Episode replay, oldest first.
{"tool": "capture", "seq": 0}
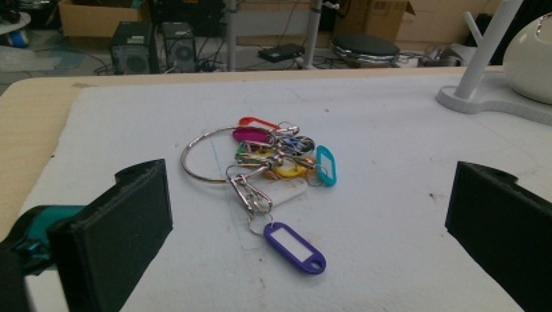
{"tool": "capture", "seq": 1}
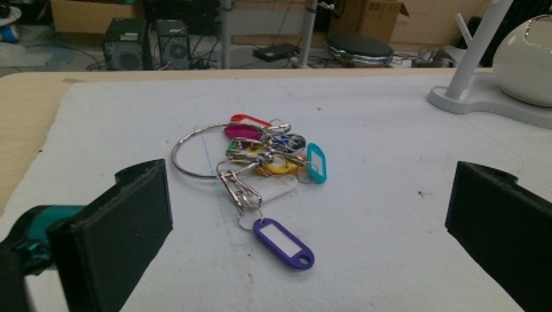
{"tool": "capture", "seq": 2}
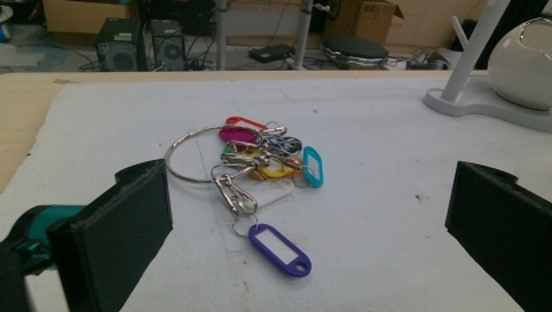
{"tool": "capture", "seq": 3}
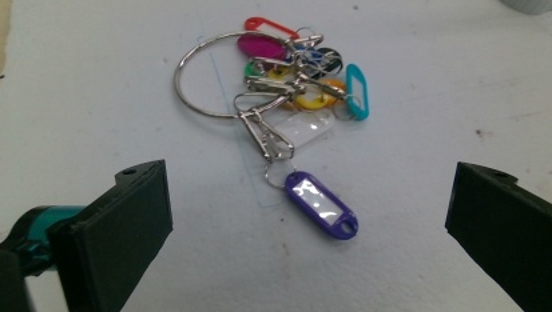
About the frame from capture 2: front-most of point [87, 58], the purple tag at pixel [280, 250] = the purple tag at pixel [280, 250]
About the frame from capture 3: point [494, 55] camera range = 10.3 inches
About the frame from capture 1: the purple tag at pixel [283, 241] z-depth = 7.7 inches
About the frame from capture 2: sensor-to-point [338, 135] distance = 12.5 inches
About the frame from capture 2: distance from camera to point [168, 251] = 7.1 inches
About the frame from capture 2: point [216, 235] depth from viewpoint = 7.7 inches
